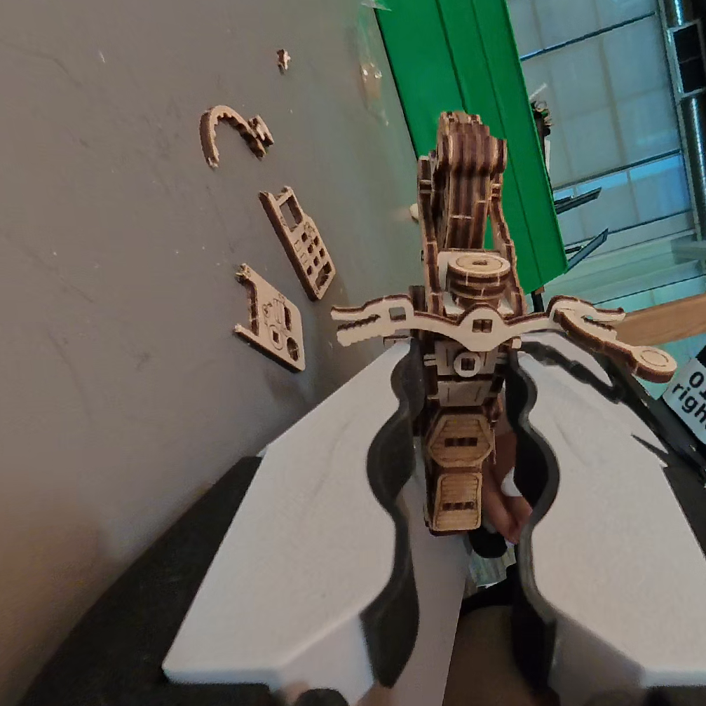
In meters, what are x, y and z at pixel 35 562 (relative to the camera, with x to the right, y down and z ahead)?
(-0.043, 0.030, 0.089)

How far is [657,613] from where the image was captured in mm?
60

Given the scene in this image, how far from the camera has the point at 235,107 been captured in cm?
19.5

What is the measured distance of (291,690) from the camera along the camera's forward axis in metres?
0.063

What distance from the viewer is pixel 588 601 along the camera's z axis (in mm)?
64

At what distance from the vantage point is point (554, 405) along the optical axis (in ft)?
0.335

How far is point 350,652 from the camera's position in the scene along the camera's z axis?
6.6 centimetres

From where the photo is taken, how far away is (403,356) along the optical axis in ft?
0.411

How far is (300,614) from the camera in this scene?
7.0 centimetres

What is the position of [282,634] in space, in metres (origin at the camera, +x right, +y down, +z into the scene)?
(-0.008, 0.034, 0.068)

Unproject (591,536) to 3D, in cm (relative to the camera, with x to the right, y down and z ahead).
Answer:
(3.4, 2.6, 7.3)

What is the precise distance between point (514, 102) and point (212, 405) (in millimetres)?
417

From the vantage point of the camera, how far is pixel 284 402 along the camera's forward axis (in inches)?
6.57
